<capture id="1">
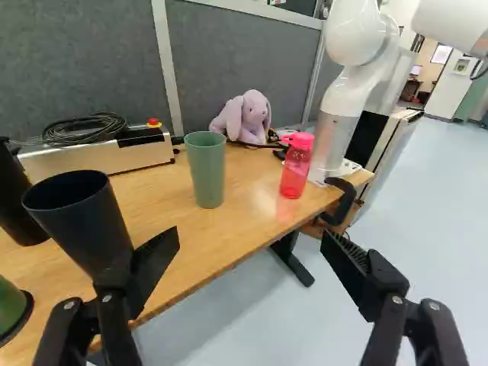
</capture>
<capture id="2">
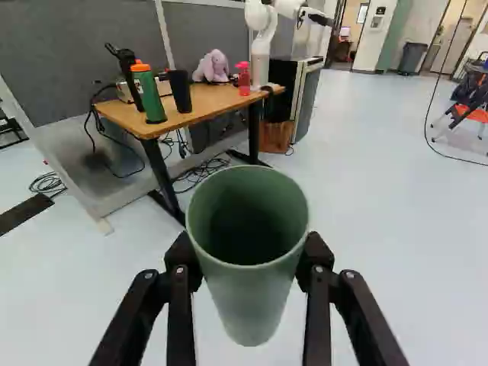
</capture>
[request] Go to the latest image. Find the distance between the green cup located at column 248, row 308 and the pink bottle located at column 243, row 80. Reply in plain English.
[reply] The distance separating the green cup located at column 248, row 308 and the pink bottle located at column 243, row 80 is roughly 118.4 centimeters.
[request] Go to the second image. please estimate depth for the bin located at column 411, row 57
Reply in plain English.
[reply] The distance between the lens and the bin located at column 411, row 57 is 572.2 centimeters.
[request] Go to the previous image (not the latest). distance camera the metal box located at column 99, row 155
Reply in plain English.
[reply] The depth at the metal box located at column 99, row 155 is 47.6 centimeters.
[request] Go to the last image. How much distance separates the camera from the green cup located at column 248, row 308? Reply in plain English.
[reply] The green cup located at column 248, row 308 appears at a camera distance of 12.1 centimeters.
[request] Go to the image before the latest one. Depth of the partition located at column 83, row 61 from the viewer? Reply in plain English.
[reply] The estimated depth of the partition located at column 83, row 61 from the camera is 50.5 centimeters.
